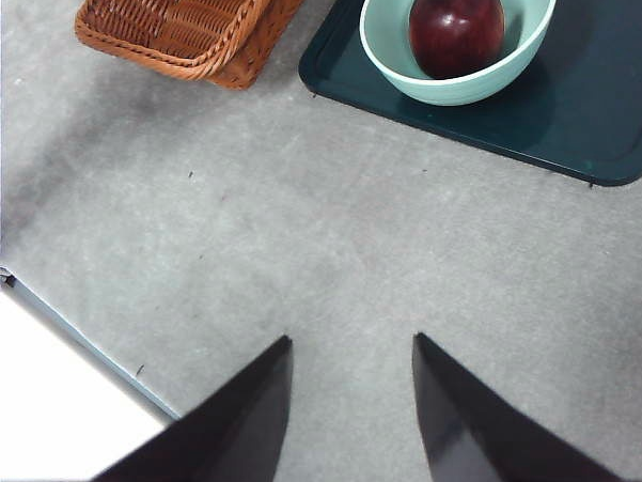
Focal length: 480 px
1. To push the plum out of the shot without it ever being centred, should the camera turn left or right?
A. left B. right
A
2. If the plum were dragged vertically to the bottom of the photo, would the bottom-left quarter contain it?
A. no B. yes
A
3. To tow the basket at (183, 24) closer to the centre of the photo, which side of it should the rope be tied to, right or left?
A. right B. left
A
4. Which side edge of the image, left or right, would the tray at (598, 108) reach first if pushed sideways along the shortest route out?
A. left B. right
B
